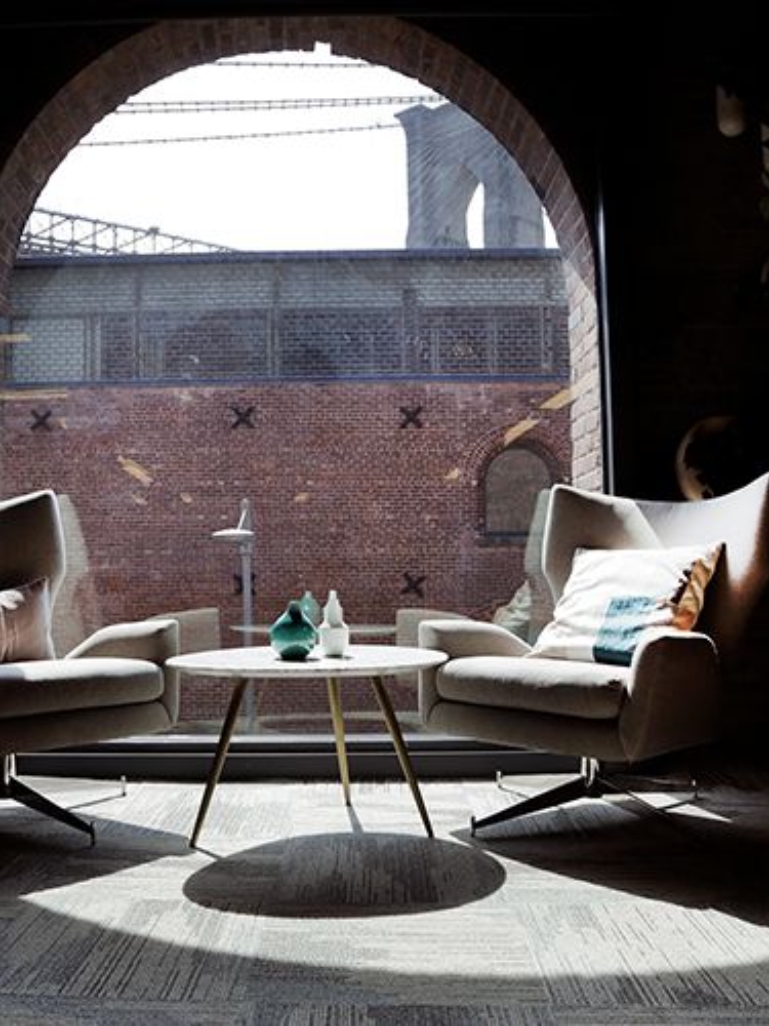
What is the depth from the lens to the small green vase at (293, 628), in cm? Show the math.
Edge pixels: (294, 600), (294, 663)
Physical size across the line of sight ≈ 16.8 cm
Apparent size = 663 − 600 = 63 px
Focal length ≈ 1080 px
Distance from the camera = focal length × physical size / apparent size = 1080 × 16.8 / 63 = 288.0 cm
